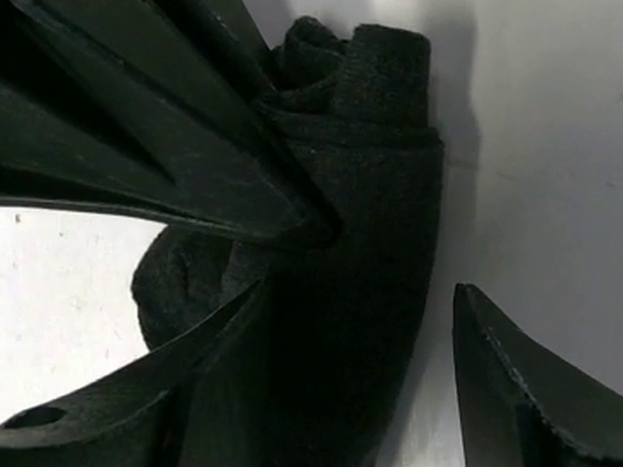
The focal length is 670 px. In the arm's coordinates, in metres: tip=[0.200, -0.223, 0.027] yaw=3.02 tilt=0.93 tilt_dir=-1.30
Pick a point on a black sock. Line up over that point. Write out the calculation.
Black sock: at (353, 316)
Where the gripper would land: (366, 295)
Gap right in the picture ≈ 0.001 m
Gap up in the picture ≈ -0.003 m
Picture right, in the arm's axes = (cos(yaw), sin(yaw)) = (cos(3.02), sin(3.02)) = (-0.993, 0.121)
Picture up, in the arm's axes = (-sin(yaw), cos(yaw)) = (-0.121, -0.993)
Move = gap right × picture right + gap up × picture up = 0.001 × (-0.993, 0.121) + (-0.003) × (-0.121, -0.993) = (-0.001, 0.003) m
Goal = tip + move = (0.200, -0.223) + (-0.001, 0.003) = (0.199, -0.220) m
Length of the move = √((-0.001)² + 0.003²) = 0.003 m
Already lined up (within 0.02 m)? 0.003 < 0.02, so yes
